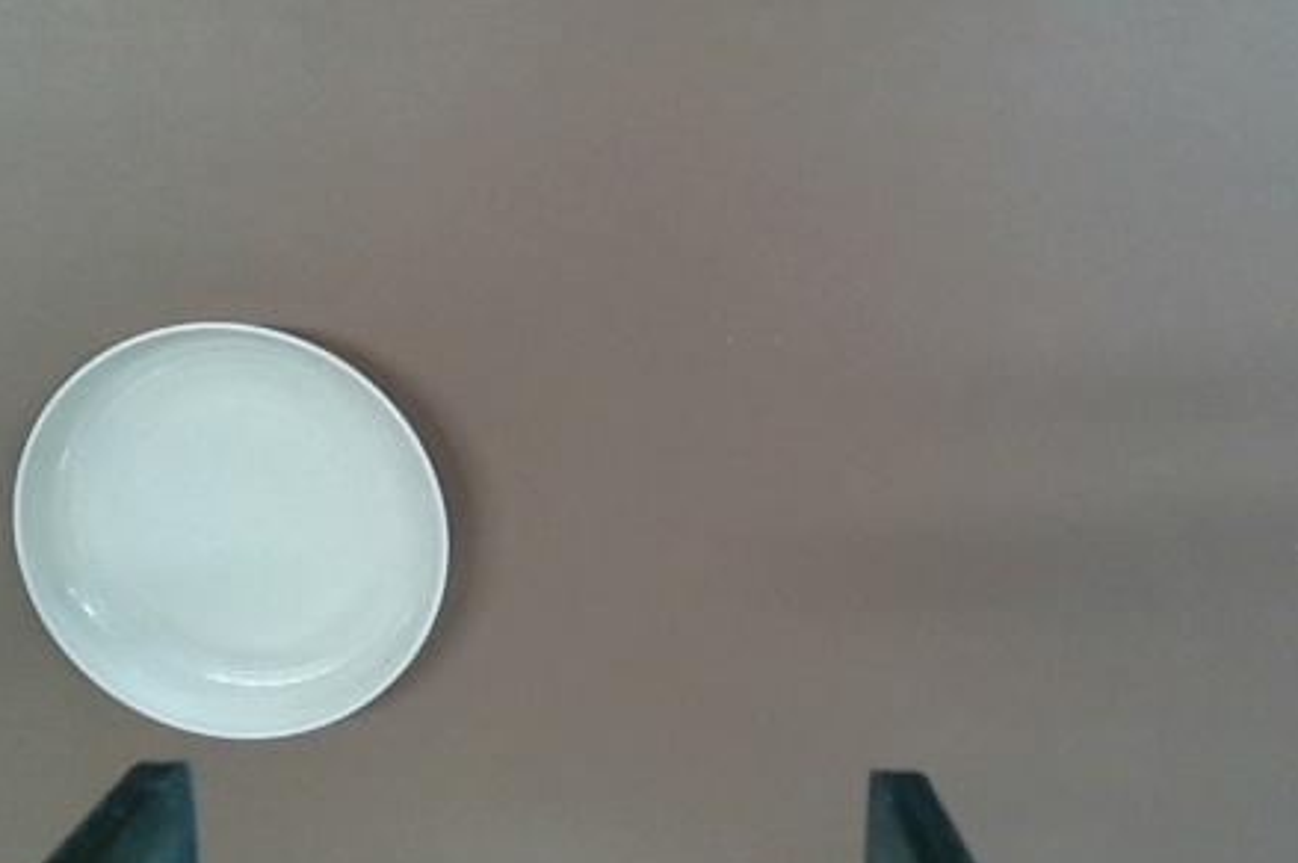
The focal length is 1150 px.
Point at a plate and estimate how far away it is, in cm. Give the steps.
Pixel: (232, 536)
Edges: (16, 530), (447, 530)
Apparent size = 447 - 16 = 431 px
Real size: about 19.7 cm
Distance = focal length * real size / apparent size = 1150 * 19.7 / 431 = 52.6 cm
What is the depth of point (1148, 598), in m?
0.538
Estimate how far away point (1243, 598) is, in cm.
53.8
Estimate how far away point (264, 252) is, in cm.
51.3
